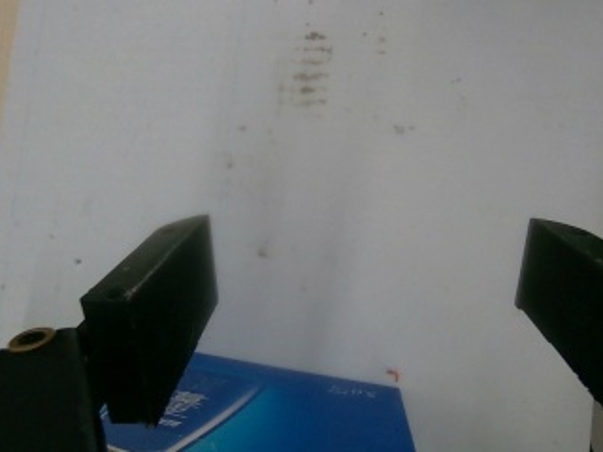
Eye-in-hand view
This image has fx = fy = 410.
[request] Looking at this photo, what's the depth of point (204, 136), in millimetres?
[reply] 339 millimetres.
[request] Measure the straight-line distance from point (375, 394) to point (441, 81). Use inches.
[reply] 9.4 inches.
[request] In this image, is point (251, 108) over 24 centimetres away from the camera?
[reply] Yes.
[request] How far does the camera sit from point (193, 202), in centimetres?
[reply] 33.5 centimetres.
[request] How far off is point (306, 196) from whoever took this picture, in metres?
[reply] 0.322 metres.
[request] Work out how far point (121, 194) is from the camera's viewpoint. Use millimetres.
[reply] 346 millimetres.
